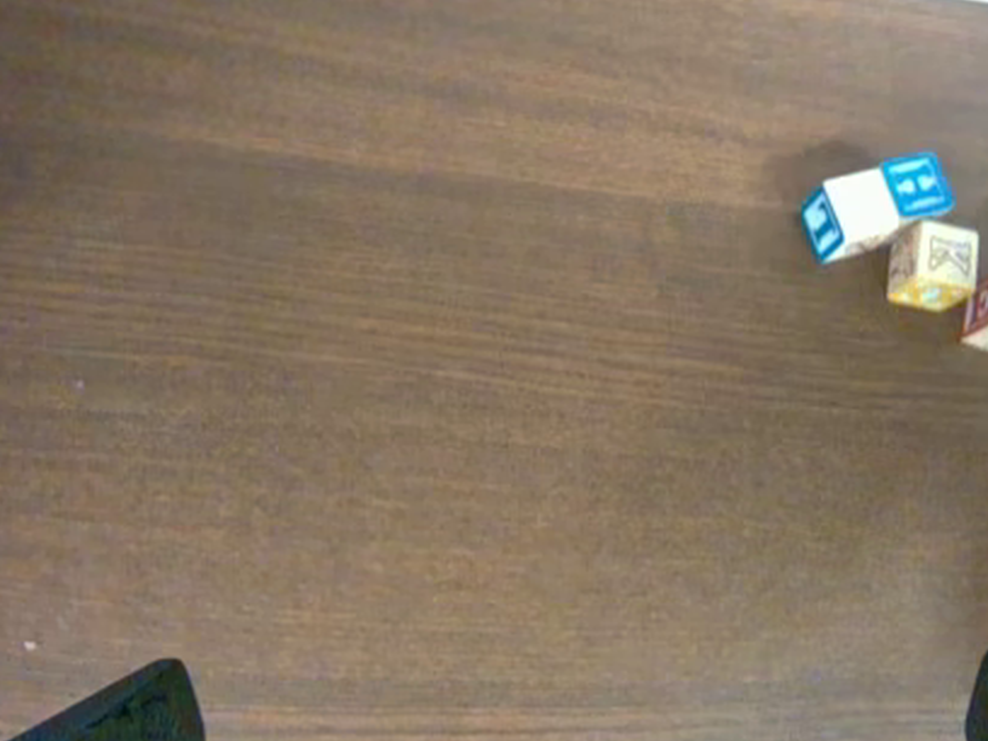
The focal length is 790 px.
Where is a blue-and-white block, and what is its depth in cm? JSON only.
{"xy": [848, 209], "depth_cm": 37.0}
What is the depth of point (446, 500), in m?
0.345
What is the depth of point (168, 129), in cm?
36.5
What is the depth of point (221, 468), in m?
0.335
